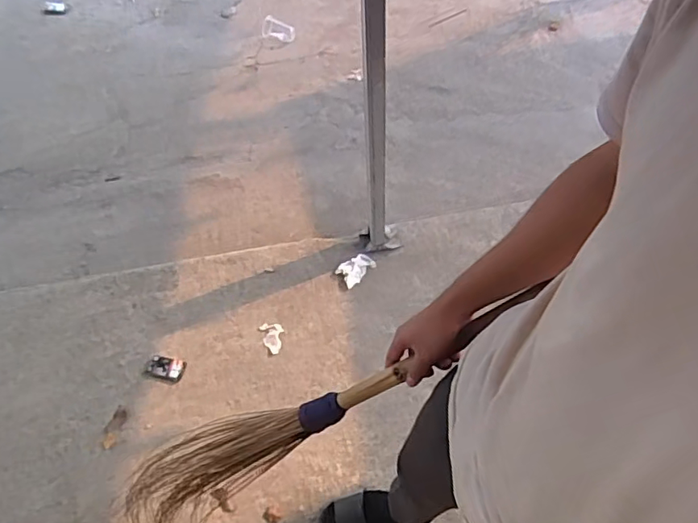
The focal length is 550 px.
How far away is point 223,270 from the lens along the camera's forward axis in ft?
5.482

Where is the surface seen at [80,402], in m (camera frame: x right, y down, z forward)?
(-0.736, 0.387, 1.500)

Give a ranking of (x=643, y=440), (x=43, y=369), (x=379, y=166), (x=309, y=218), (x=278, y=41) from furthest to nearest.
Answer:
1. (x=278, y=41)
2. (x=309, y=218)
3. (x=43, y=369)
4. (x=379, y=166)
5. (x=643, y=440)

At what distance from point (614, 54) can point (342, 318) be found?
1.563 m

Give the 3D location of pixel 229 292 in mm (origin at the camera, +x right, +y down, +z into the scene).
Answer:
(-359, 95, 1643)

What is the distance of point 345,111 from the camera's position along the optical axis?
2078 mm

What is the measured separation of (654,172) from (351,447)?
4.135 feet

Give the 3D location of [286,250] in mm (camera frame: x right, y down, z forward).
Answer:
(-197, -35, 1724)

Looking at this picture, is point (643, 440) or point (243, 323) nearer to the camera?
point (643, 440)

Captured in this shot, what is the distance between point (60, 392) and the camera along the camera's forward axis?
1519 mm

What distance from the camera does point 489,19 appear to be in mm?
2386

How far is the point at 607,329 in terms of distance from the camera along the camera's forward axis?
0.296 m

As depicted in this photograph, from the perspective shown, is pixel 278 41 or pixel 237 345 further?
pixel 278 41

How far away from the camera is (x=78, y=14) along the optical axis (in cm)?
244.2

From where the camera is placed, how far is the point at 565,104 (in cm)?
207.4

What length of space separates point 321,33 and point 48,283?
146.3 centimetres

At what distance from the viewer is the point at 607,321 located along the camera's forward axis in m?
0.296

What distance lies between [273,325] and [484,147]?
101.3 cm

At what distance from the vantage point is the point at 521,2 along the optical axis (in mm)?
2442

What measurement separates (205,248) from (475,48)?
1.400m

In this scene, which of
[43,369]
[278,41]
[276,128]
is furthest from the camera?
[278,41]

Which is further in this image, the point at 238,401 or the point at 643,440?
the point at 238,401

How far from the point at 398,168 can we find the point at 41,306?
4.022 feet
